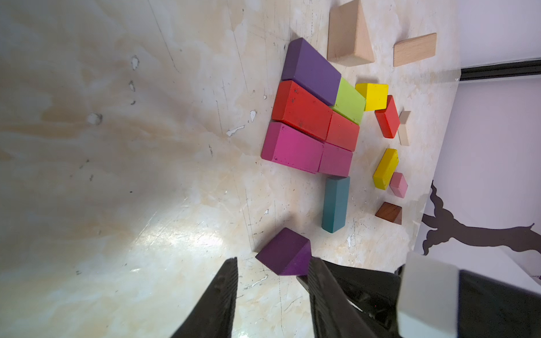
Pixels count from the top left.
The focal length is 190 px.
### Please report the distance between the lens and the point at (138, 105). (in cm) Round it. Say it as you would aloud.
ten centimetres

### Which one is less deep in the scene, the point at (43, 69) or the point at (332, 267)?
the point at (43, 69)

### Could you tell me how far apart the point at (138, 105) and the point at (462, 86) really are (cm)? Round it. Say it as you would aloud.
one hundred centimetres

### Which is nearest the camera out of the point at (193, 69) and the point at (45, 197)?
the point at (45, 197)

